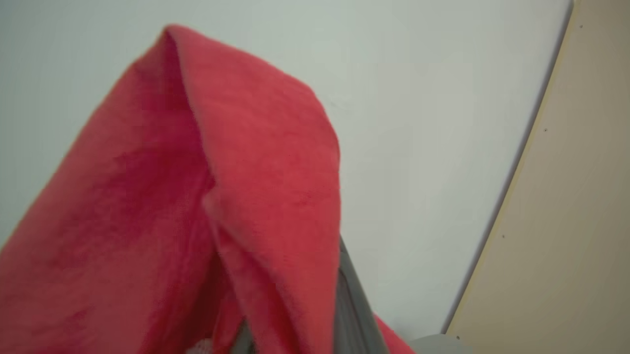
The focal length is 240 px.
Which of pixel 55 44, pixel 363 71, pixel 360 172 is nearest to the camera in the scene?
pixel 55 44

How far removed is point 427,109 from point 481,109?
7.34 inches

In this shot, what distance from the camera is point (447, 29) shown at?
0.409 m

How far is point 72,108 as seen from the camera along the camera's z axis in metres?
0.255

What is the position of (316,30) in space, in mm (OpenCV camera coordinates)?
(8, -234, 334)

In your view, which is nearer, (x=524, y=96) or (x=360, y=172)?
(x=360, y=172)

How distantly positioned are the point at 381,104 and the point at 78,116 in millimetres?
419

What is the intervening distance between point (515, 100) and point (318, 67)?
56.6 centimetres

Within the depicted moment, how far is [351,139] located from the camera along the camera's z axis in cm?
41.3

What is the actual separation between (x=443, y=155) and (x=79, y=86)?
24.80 inches

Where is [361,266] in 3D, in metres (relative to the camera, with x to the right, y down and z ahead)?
(0.109, 0.157, 0.524)

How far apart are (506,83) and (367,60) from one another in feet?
1.378

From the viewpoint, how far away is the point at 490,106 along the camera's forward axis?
55.1 centimetres

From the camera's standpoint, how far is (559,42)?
0.586 metres

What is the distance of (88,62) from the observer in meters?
0.251

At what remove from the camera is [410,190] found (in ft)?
1.740

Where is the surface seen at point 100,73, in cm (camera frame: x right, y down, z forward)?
(-23.7, -13.7, 25.8)

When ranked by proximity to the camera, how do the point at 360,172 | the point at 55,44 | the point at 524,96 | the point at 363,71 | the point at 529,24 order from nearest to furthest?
the point at 55,44
the point at 363,71
the point at 360,172
the point at 529,24
the point at 524,96

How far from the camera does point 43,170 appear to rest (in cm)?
25.6

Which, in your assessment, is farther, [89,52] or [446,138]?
[446,138]

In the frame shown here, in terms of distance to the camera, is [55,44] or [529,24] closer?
[55,44]

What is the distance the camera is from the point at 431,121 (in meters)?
0.486

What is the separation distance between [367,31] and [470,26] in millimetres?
252
